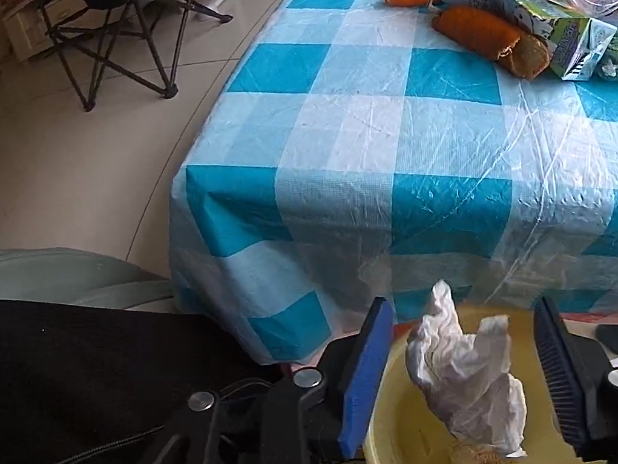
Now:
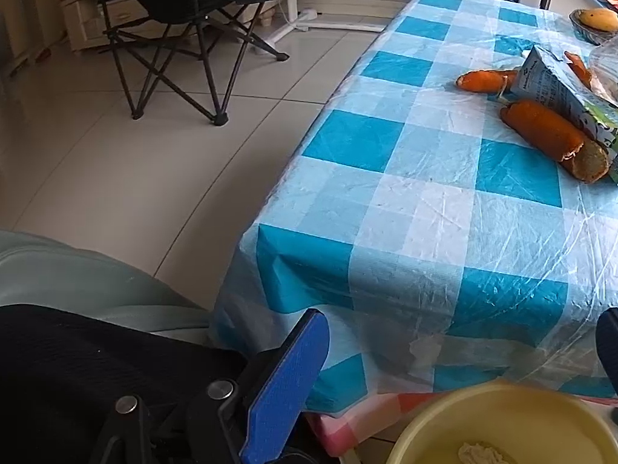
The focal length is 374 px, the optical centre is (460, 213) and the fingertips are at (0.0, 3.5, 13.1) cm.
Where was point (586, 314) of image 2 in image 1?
[537, 213]
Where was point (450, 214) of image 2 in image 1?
[378, 123]
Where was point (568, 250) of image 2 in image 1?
[509, 146]
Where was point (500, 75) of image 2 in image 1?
out of view
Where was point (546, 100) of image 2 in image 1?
[479, 3]
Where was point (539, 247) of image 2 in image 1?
[477, 145]
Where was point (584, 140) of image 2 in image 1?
[520, 35]
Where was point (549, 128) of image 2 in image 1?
[483, 27]
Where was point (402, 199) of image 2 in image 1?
[327, 115]
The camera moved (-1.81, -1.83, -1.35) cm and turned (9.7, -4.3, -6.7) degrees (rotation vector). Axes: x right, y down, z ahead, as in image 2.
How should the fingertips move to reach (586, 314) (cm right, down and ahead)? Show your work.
Same point in image 1: (537, 213)
Lens distortion: too large to triangulate
Depth ≈ 18.0 cm
Right of the camera ≈ 6.5 cm
Down from the camera ≈ 5.2 cm
Offset = (right, down, depth) - fingertips = (6.5, 5.2, 18.0) - (0.0, 3.5, 13.1) = (6.5, 1.7, 4.9) cm
Would the fingertips close on that exact spot? no
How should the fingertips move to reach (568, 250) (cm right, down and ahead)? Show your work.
Same point in image 1: (509, 146)
Lens distortion: small
Corrected for the turn = (509, 146) rotated by (-9.7, 4.3, 6.7) degrees = (541, 217)
Shift in y = 217 - 250 = -33 px
Pixels from centre = 217 - 213 = 4 px
Depth = (focal length · move down - pixels from centre · move ahead) / shift = (374 · (-1.83) - 4 · (-1.35)) / (-33) = (-684.42 - (-5.4)) / (-33) = -679.02 / (-33) = 20.6 cm
Right of the camera ≈ 6.1 cm
Down from the camera ≈ 2.1 cm
Offset = (right, down, depth) - fingertips = (6.1, 2.1, 20.6) - (0.0, 3.5, 13.1) = (6.1, -1.4, 7.5) cm
Would the fingertips close on that exact spot? no
